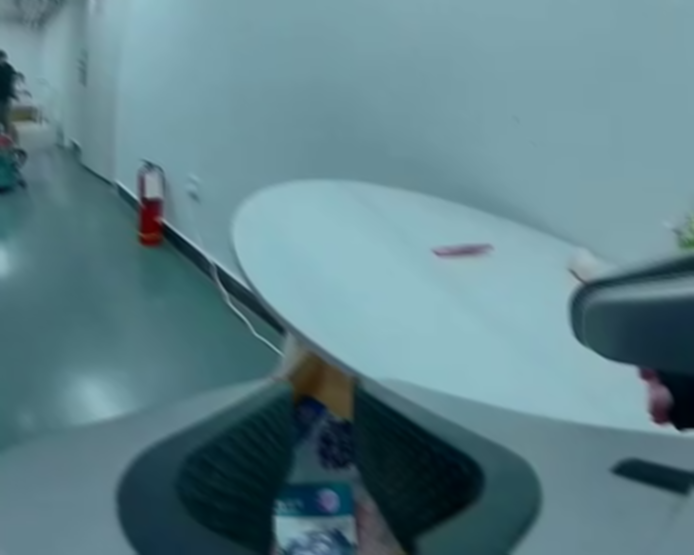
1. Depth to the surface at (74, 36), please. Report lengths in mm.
2040 mm.
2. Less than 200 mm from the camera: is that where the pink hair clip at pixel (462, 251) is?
No.
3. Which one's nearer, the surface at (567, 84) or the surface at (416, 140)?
The surface at (567, 84).
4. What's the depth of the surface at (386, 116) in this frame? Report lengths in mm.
758 mm.
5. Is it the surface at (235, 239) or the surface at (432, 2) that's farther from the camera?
The surface at (432, 2).
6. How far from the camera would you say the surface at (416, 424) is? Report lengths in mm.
80 mm.
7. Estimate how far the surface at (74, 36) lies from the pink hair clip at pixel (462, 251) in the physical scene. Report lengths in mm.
4638 mm.
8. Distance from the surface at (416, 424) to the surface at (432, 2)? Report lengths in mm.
908 mm.
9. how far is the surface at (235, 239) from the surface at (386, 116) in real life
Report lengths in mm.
667 mm.
